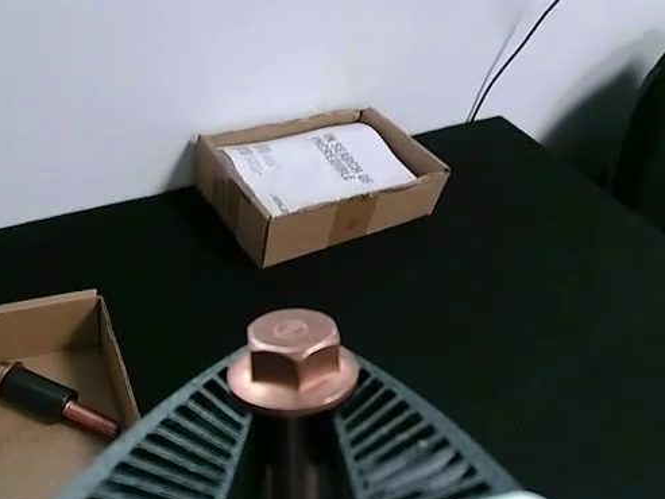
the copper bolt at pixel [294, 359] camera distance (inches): 4.0
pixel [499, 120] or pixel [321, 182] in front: pixel [321, 182]
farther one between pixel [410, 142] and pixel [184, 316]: pixel [410, 142]
